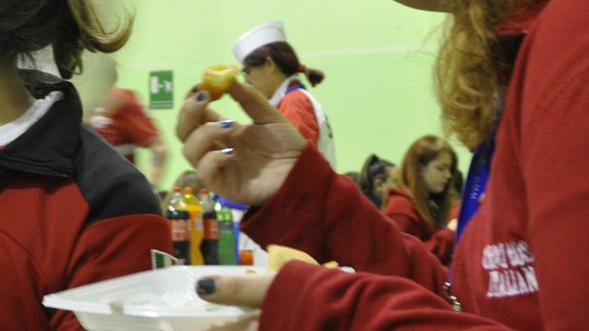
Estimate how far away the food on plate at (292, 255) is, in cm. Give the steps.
Edges: (267, 269), (316, 260)
Real size ≈ 5.2 cm
Apparent size = √((316 - 267)² + (269 - 260)²) = 50 px
Focal length ≈ 980 px
Depth = focal length × real size / apparent size = 980 × 5.2 / 50 = 101.9 cm
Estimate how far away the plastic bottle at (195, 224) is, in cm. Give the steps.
Edges: (191, 184), (199, 264)
Real size ≈ 35.1 cm
Apparent size = √((199 - 191)² + (264 - 184)²) = 80 px
Depth = focal length × real size / apparent size = 980 × 35.1 / 80 = 430.0 cm
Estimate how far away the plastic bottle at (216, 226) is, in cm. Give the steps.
Edges: (218, 196), (217, 264)
Real size ≈ 30.2 cm
Apparent size = √((218 - 217)² + (264 - 196)²) = 68 px
Depth = focal length × real size / apparent size = 980 × 30.2 / 68 = 435.2 cm
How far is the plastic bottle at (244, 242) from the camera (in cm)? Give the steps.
Edges: (245, 207), (253, 266)
Real size ≈ 25.7 cm
Apparent size = √((253 - 245)² + (266 - 207)²) = 60 px
Depth = focal length × real size / apparent size = 980 × 25.7 / 60 = 419.8 cm
